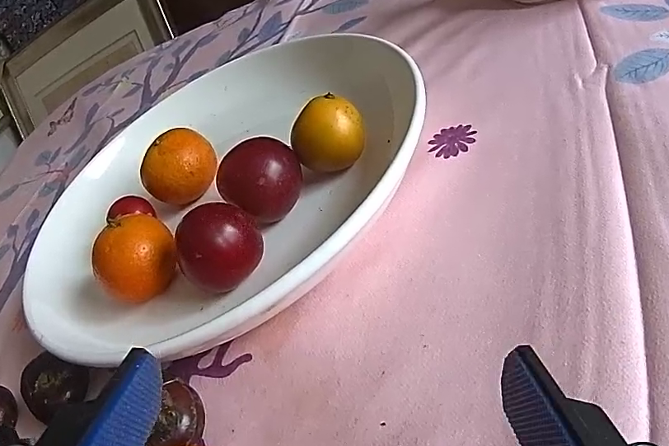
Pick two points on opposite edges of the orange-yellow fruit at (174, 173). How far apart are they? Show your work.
True size: about 4.4 cm
Endpoints: (160, 199), (198, 133)
Size in pixels = sqrt((198 - 160)^2 + (199 - 133)^2) = 76 px
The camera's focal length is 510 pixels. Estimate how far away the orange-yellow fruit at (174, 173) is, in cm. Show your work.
Distance from the camera = focal length * true size / size in pixels = 510 * 4.4 / 76 = 29.5 cm
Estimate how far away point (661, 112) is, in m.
0.193
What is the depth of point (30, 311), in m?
0.234
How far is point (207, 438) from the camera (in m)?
0.184
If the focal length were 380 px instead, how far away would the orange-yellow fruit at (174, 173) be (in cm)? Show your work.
Distance from the camera = focal length * true size / size in pixels = 380 * 4.4 / 76 = 22.0 cm
